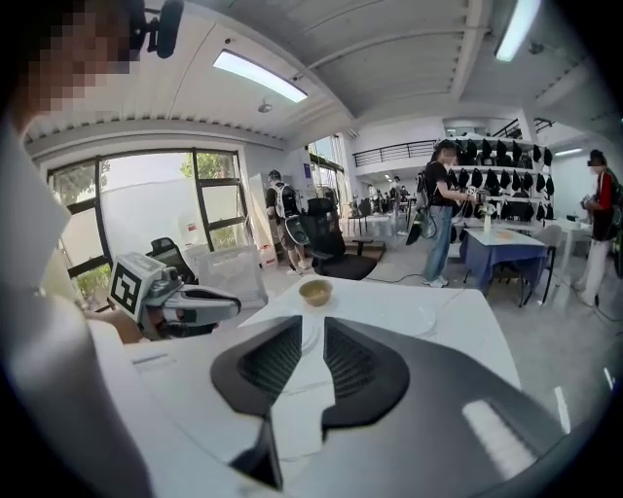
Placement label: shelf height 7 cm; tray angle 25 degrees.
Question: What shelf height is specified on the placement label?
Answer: 7 cm

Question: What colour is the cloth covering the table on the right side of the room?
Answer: Blue

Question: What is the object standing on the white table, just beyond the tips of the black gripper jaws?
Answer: It is a small bowl.

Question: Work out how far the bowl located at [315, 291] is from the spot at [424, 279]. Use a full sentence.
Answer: The Euclidean distance from the bowl located at [315, 291] to the spot at [424, 279] measures 1.7 m.

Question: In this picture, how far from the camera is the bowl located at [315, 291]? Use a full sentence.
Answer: Along the camera's viewing axis, the bowl located at [315, 291] is 0.5 m out.

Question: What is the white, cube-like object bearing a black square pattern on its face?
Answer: A gripper device with a fiducial marker

